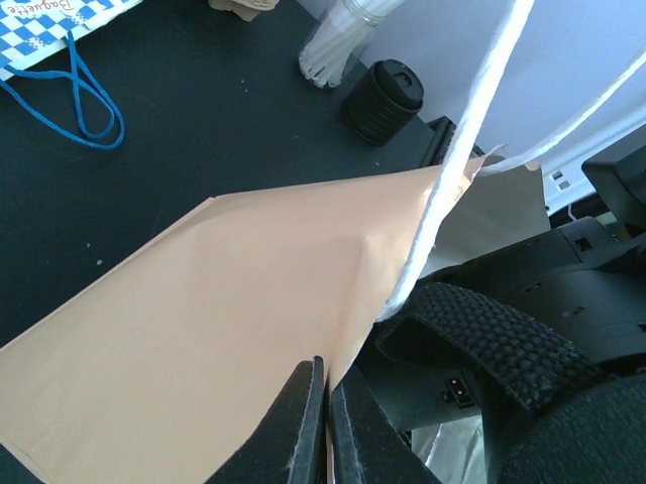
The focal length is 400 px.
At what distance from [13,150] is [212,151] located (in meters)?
0.175

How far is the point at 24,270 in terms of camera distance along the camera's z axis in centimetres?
30.4

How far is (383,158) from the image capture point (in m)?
0.576

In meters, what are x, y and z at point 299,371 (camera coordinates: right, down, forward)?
(-0.005, 0.027, 0.083)

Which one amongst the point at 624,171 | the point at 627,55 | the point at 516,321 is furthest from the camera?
the point at 627,55

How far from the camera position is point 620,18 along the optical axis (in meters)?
0.506

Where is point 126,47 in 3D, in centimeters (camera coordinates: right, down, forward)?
(-21.5, -21.3, 42.5)

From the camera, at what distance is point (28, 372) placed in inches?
10.27

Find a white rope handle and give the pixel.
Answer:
(464, 151)

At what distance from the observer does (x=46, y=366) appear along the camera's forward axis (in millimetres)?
256

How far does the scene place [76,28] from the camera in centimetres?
37.4

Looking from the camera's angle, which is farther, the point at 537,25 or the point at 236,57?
the point at 537,25

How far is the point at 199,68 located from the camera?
46.6 cm

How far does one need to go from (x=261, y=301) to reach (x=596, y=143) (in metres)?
0.333

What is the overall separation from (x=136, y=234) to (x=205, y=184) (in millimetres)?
90

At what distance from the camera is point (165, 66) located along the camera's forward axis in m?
0.442

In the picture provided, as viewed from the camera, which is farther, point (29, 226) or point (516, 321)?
point (29, 226)

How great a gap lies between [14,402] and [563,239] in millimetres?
328
